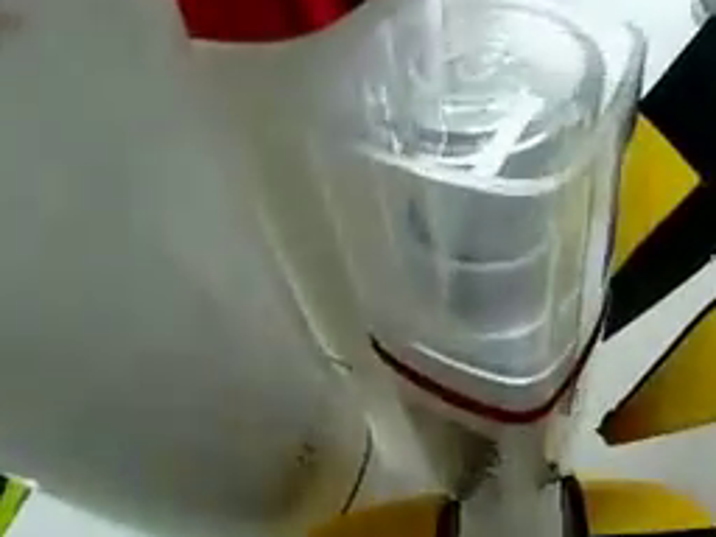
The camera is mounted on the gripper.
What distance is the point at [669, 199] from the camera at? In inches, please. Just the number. 3.4
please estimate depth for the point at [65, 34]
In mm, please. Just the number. 42
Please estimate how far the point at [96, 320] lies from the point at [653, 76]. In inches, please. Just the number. 9.7
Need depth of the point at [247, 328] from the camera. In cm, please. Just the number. 7.7
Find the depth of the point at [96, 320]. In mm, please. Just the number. 54
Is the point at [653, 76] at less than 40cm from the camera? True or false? true
